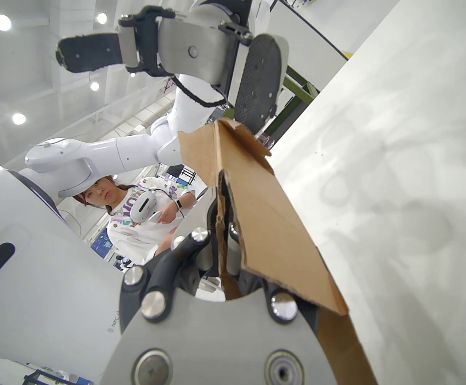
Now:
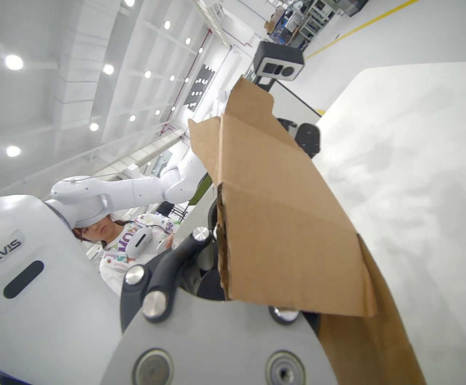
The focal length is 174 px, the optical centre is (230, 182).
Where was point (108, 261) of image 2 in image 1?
[114, 225]
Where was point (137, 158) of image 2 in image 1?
[143, 118]
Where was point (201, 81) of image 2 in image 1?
hidden
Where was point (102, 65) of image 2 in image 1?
[94, 13]
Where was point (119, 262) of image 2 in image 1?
[125, 226]
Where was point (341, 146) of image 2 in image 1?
[393, 83]
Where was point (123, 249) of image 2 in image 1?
[128, 214]
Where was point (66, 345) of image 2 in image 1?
[54, 326]
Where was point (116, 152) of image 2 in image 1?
[121, 113]
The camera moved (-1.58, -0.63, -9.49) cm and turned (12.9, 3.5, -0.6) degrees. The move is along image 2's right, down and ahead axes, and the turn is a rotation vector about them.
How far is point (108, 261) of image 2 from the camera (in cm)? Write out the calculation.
Same point in image 1: (114, 225)
Lens distortion: too large to triangulate
Depth ≈ 78.5 cm
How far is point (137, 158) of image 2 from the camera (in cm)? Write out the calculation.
Same point in image 1: (143, 118)
Lens distortion: small
With the camera's turn undone = (143, 118) rotated by (-12.9, -3.5, 0.6) degrees = (135, 158)
Disparity in x = 135 − 137 = -2 px, too small to triangulate
Depth ≈ 584.8 cm
